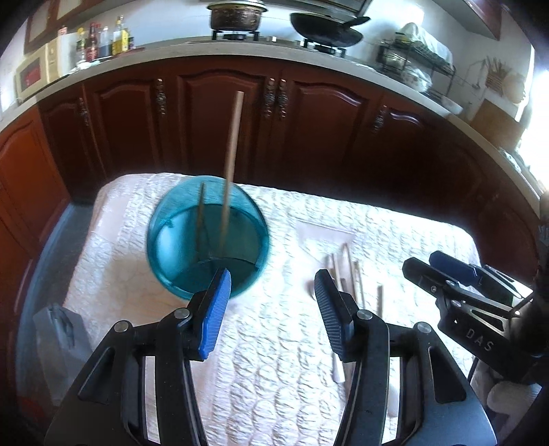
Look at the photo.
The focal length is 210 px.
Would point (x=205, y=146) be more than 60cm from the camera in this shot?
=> Yes
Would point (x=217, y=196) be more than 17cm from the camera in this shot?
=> Yes
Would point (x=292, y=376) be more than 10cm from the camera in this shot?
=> Yes
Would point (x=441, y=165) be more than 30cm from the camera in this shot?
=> Yes
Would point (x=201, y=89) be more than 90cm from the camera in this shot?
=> No
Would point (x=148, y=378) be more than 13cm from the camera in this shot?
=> Yes
